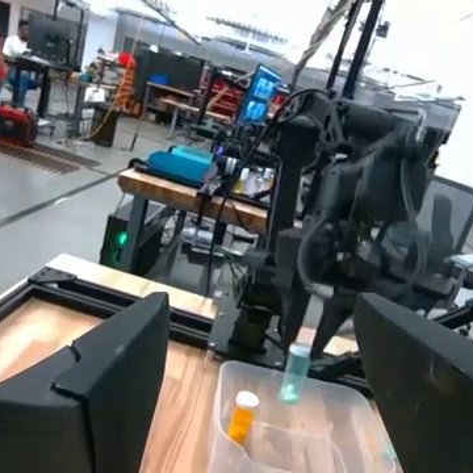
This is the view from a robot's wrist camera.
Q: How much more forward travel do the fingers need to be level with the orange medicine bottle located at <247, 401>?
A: 12.4 inches.
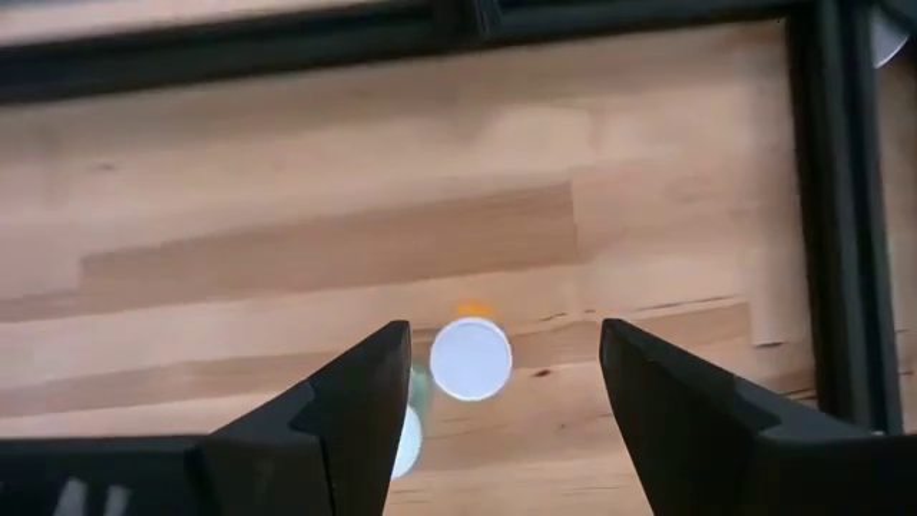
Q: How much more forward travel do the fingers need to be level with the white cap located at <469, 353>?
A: 1.3 inches.
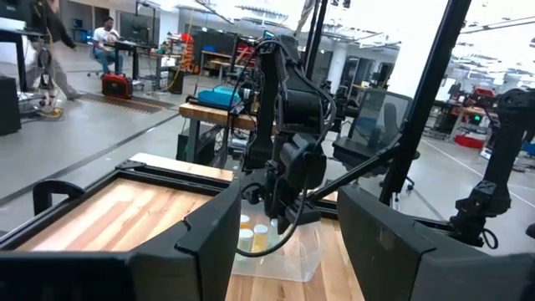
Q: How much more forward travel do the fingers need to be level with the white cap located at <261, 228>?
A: 13.5 inches.
